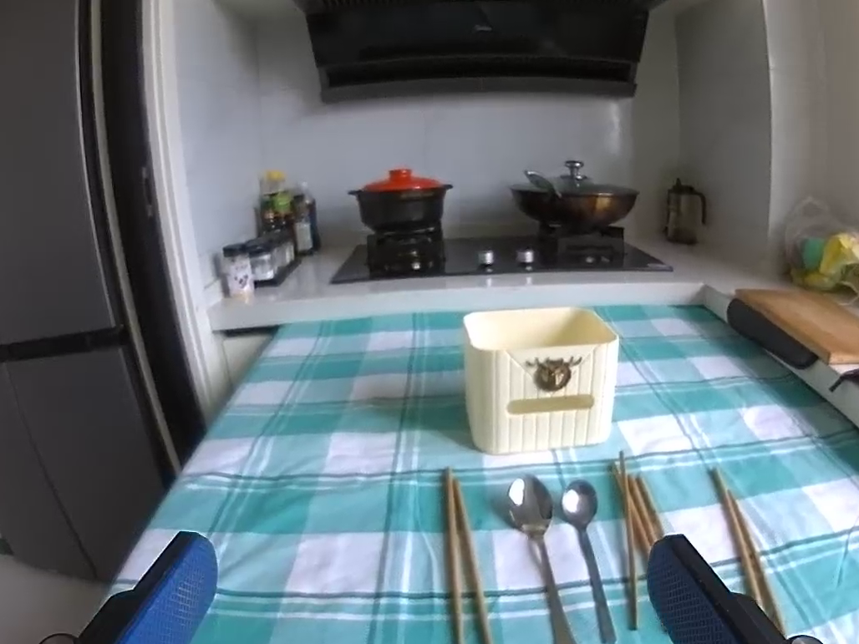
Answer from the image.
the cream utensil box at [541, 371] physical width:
6.5 in
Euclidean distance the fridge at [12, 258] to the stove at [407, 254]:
37.6 in
